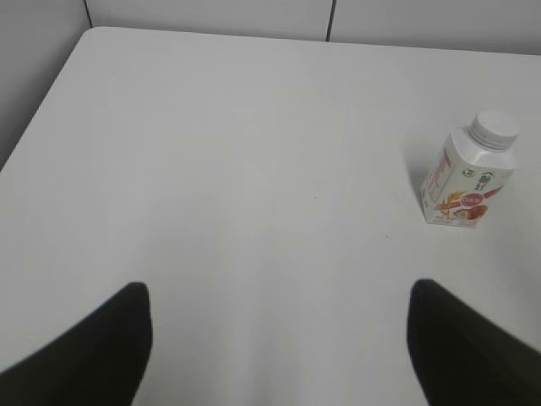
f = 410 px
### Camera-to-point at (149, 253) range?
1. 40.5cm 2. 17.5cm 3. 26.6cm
1

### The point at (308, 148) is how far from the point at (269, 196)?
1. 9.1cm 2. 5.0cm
1

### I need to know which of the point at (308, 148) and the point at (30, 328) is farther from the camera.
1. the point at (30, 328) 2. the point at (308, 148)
2

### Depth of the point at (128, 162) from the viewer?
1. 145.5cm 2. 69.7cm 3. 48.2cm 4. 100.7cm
3

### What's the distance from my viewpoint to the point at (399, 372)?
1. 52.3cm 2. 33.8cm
2

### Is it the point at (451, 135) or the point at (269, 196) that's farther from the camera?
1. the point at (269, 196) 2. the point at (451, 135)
1

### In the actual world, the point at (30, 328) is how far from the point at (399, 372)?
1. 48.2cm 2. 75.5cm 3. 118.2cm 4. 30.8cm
4

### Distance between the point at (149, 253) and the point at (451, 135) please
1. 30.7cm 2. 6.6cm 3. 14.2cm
1

